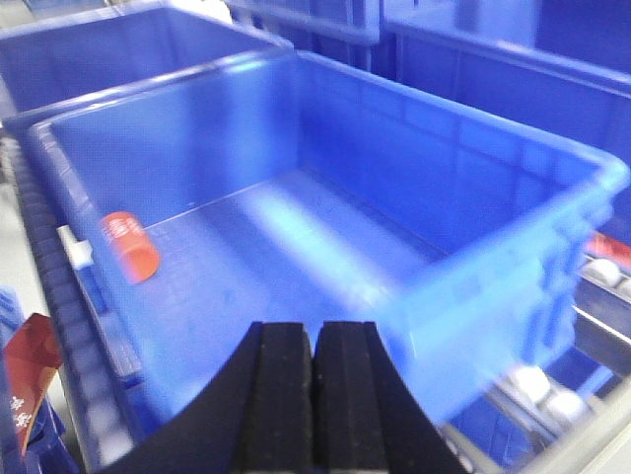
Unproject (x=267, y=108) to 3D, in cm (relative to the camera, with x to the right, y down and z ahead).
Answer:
(-4.5, -13.3, 60.5)

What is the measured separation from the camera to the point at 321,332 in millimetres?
108

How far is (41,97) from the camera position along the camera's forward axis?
0.825 metres

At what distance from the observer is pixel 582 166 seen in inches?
13.40

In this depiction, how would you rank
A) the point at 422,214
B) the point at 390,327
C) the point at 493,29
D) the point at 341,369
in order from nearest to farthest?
the point at 341,369
the point at 390,327
the point at 422,214
the point at 493,29

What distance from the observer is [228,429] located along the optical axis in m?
0.074

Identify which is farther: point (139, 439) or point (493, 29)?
point (493, 29)

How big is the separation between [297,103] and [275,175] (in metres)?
0.102

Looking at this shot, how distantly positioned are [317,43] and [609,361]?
1.901ft

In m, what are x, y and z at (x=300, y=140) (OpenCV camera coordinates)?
(-0.005, -0.100, 0.651)

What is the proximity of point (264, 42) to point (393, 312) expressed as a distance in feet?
1.638

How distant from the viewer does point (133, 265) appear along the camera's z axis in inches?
20.24

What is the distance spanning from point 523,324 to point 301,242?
10.27 inches

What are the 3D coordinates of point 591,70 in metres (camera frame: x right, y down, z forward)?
(0.268, -0.135, 0.458)

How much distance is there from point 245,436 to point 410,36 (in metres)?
0.626

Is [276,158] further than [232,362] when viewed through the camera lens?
Yes

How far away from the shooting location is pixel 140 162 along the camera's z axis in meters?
0.552

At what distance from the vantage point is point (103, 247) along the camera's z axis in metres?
0.306

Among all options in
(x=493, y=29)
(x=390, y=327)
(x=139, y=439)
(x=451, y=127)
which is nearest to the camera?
(x=390, y=327)

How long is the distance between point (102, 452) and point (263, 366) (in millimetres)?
333

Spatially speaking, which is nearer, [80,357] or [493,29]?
[80,357]

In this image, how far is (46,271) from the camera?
0.535 m

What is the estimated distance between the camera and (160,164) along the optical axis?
0.566 meters
